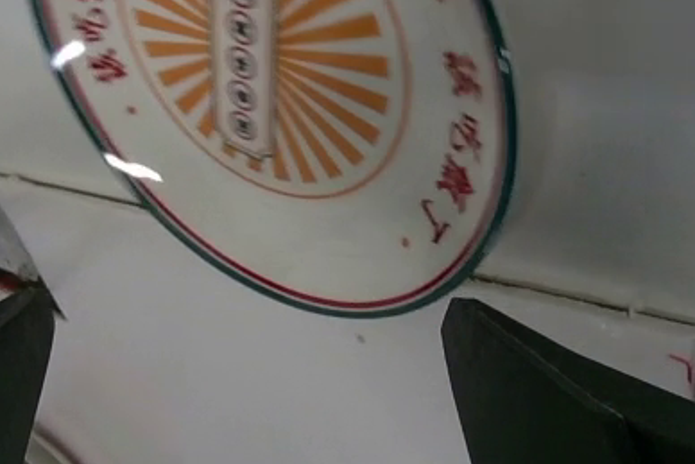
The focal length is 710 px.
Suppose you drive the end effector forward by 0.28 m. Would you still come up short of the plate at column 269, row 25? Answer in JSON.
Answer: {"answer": false}
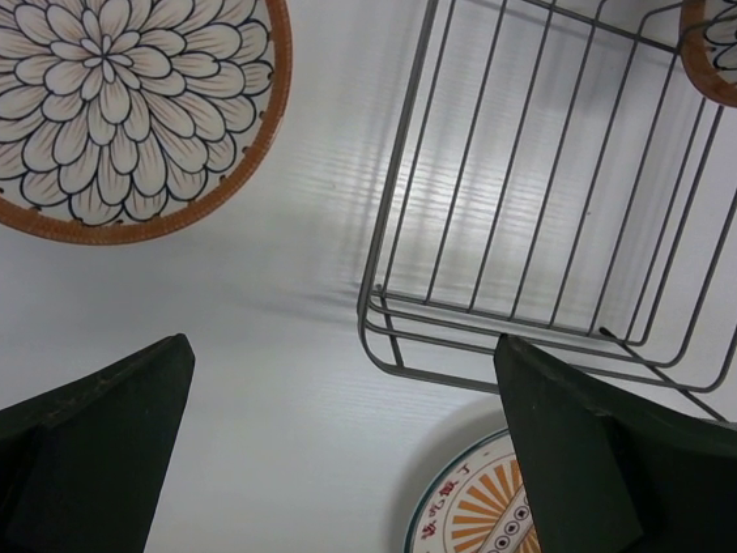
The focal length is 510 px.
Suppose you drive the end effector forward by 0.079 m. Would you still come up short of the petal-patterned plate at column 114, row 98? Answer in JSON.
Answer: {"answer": true}
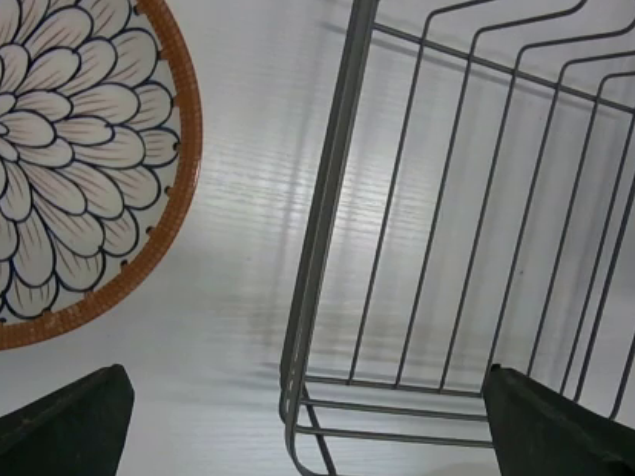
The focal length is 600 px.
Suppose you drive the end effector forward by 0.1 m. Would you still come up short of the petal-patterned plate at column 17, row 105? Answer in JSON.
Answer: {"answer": true}
